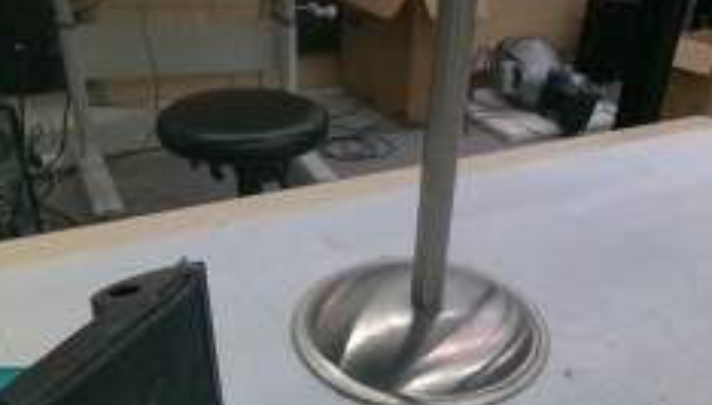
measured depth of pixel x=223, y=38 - 7.0 ft
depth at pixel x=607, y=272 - 1.5 ft
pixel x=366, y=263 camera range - 1.4 ft
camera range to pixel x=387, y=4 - 7.8 ft
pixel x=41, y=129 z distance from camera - 7.4 ft
